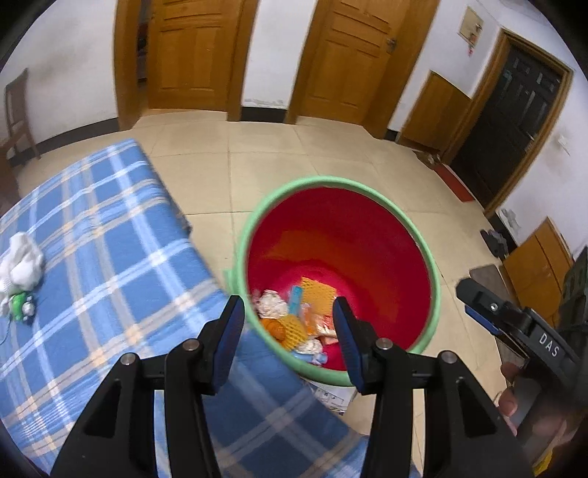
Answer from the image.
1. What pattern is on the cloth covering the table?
Blue and white checks
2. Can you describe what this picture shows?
A red bin with a green rim and a few crumpled items inside stands on a tiled floor beside a table with a checked cloth, with black gripper parts in the foreground and doors in the background.
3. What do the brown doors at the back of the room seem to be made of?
They seem to be made of wood.
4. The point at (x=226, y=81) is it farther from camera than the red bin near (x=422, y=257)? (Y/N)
Y
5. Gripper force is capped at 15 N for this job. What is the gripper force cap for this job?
15 N
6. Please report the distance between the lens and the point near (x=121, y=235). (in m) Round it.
0.16
